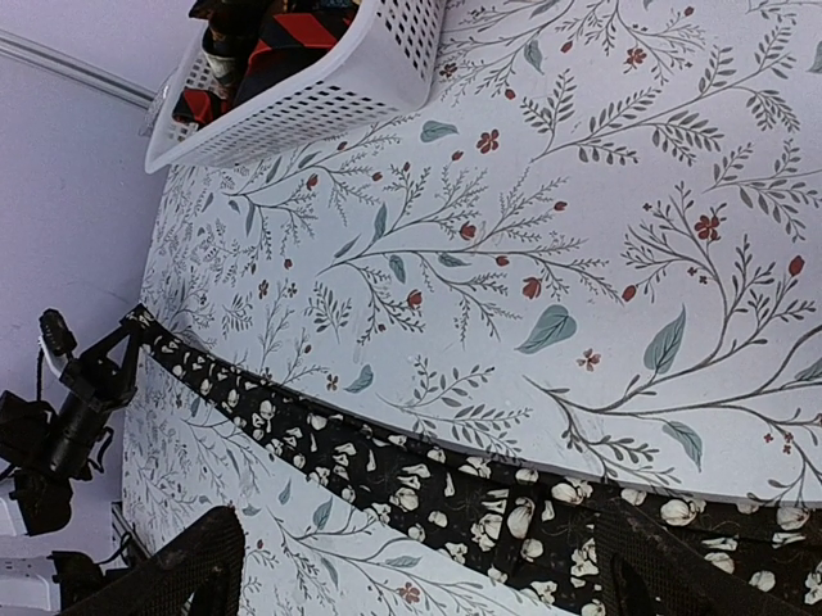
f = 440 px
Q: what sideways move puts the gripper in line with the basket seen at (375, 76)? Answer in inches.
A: Left by 0.9 inches.
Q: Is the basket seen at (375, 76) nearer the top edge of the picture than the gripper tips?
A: Yes.
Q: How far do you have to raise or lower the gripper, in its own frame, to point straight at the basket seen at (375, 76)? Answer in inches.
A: Up by 4.3 inches.
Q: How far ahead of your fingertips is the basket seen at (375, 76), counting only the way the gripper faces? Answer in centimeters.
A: Approx. 21.3 centimeters.
